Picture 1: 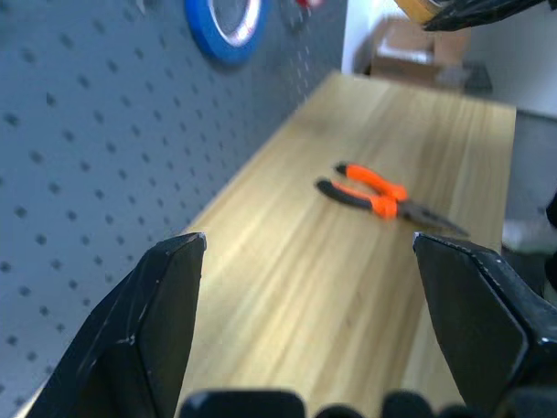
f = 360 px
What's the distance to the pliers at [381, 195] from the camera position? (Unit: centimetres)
39.6 centimetres
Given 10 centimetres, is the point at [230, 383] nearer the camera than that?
no
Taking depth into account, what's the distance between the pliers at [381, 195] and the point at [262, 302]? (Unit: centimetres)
18.0 centimetres
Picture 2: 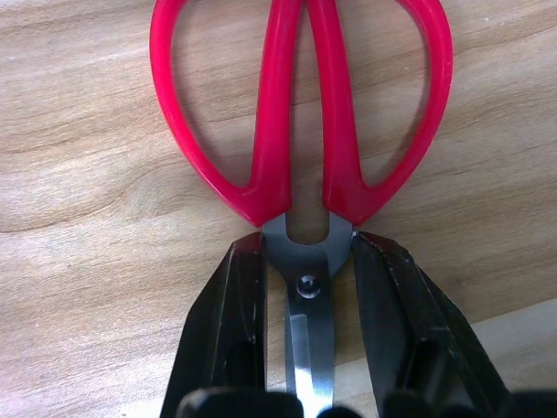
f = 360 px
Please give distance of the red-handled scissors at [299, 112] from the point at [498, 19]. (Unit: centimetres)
7.2 centimetres
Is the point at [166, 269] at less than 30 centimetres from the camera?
yes
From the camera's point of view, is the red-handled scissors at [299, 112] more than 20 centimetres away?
no
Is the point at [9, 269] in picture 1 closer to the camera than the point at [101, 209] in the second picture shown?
no
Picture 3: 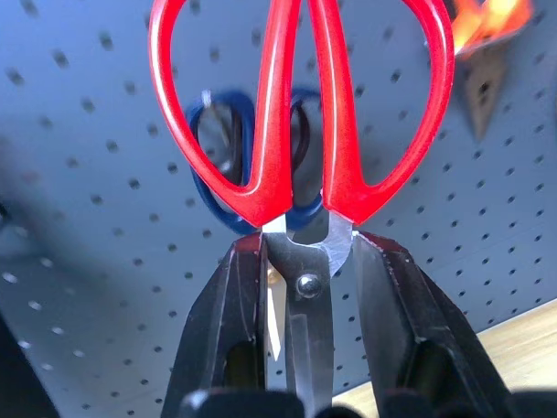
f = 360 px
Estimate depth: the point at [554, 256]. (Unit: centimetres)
30.5 centimetres
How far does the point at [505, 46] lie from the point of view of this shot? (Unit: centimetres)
21.5 centimetres
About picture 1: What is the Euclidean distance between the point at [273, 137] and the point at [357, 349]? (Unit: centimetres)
29.0 centimetres
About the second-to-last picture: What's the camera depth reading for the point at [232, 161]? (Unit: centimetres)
10.7 centimetres
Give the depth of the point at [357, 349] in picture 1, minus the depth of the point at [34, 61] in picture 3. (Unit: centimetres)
10.0 centimetres
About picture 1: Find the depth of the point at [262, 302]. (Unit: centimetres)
31.0 centimetres
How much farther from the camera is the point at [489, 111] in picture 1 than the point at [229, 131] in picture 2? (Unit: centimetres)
41.3 centimetres
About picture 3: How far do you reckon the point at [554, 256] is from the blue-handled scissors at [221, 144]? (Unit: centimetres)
29.7 centimetres
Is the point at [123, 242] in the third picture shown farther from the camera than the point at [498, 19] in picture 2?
yes
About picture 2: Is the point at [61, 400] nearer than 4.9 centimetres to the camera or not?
no
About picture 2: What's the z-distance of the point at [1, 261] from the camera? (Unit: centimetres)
10.6 centimetres
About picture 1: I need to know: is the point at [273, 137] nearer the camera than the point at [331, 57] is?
yes
